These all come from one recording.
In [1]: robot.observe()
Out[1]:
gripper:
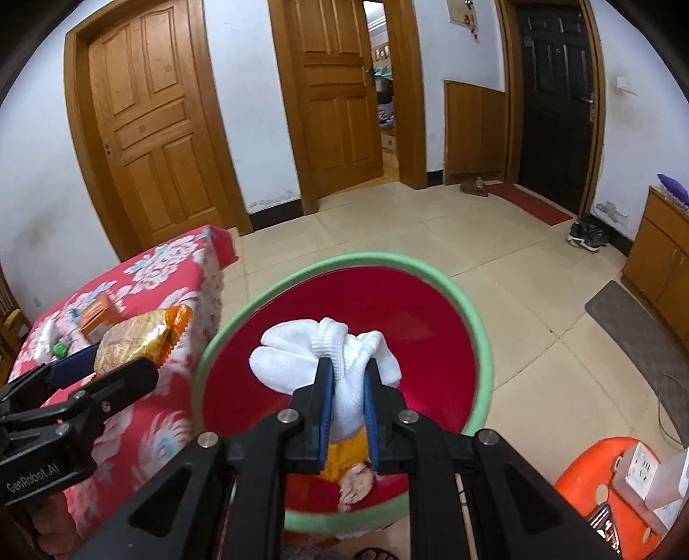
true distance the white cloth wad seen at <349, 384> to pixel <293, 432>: 40 mm
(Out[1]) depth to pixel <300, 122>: 1276 mm
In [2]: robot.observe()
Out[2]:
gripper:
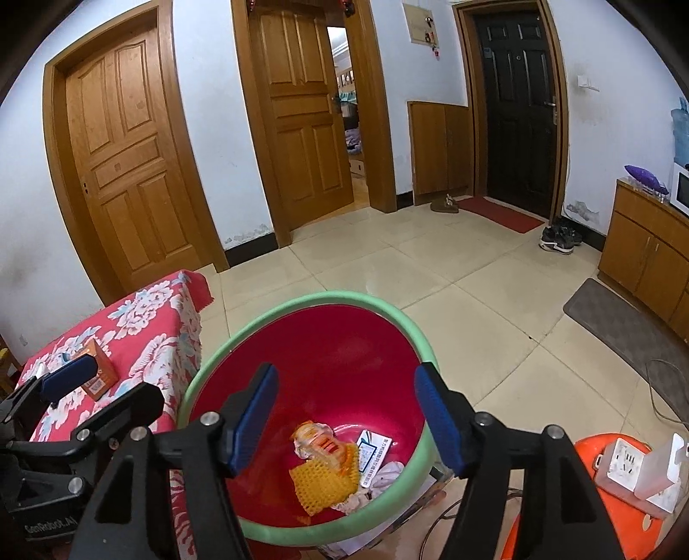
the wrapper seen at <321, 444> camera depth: 335 mm
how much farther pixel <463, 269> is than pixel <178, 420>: 1051 mm
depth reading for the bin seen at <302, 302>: 287 mm
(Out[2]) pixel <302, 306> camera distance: 288 mm
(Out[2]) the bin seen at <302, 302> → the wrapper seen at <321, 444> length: 208 mm
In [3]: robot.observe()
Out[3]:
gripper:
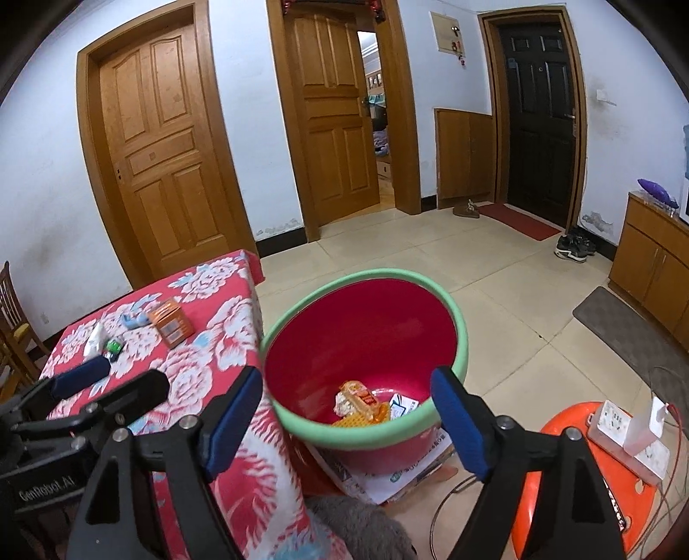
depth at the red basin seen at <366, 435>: 192 mm
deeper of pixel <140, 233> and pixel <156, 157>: pixel <140, 233>
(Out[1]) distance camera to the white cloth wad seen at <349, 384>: 107 mm
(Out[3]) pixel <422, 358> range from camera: 392 mm
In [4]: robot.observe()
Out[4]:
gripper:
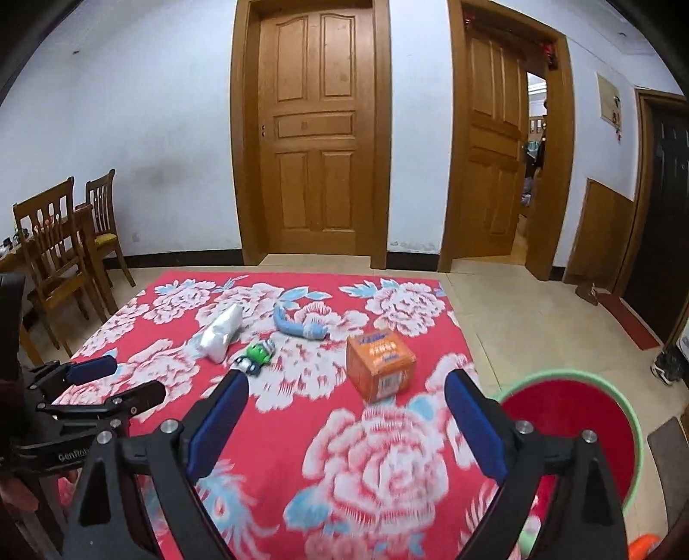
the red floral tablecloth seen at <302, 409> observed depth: 215 mm
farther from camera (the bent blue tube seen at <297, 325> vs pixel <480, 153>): pixel <480, 153>
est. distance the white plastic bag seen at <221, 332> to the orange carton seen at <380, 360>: 176 mm
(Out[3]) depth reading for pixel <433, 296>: 313 mm
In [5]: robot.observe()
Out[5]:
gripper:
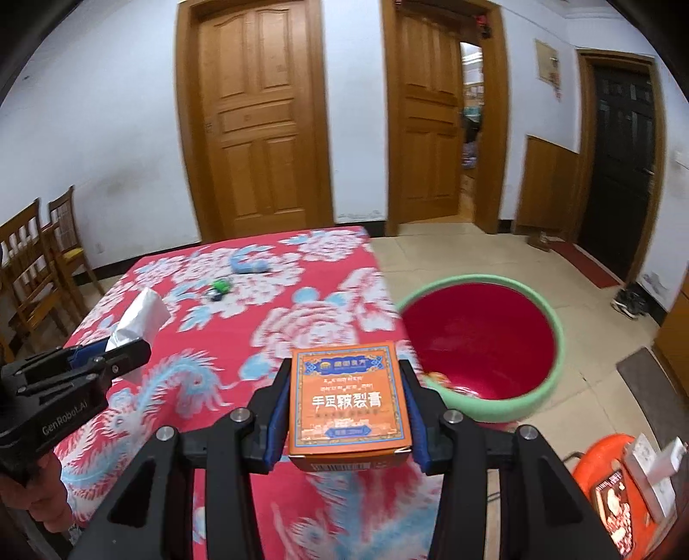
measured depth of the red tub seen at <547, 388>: 206 mm
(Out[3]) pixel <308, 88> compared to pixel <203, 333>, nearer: pixel <203, 333>
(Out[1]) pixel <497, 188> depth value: 1818 mm
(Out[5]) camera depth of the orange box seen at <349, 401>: 89 mm
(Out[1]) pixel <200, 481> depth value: 46 mm
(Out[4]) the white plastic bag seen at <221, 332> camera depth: 268 mm
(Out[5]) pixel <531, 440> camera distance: 56 mm
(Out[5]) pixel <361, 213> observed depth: 1708 mm
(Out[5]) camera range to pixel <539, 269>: 1409 mm
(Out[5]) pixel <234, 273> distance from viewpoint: 396 mm
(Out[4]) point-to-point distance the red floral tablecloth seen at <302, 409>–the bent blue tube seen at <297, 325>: 105 mm
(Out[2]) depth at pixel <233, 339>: 278 mm
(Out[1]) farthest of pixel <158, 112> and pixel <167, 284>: pixel <158, 112>
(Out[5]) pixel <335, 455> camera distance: 76 mm
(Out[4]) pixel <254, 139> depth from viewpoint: 1433 mm
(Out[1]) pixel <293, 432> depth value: 71 mm
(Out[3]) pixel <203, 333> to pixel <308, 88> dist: 1904 mm
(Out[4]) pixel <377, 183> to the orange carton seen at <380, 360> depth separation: 1214 mm
